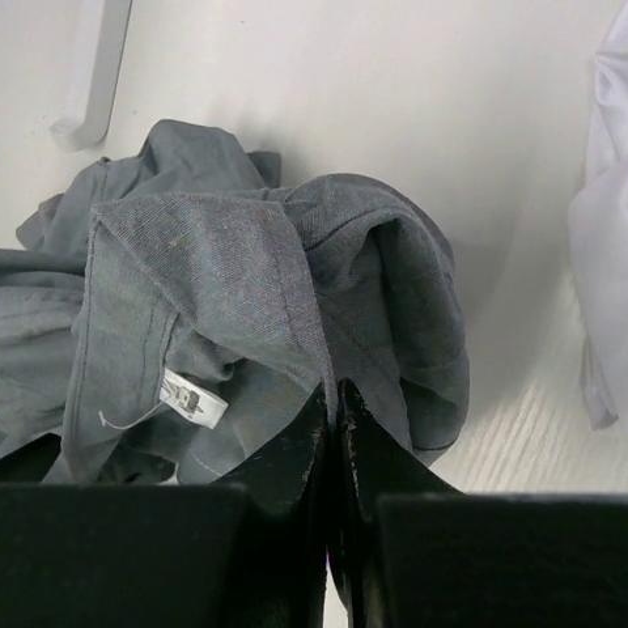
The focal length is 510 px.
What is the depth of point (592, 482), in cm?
22.7
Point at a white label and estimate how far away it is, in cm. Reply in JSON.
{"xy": [200, 406], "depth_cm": 16.1}
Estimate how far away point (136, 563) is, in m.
0.03
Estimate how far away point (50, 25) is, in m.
0.42
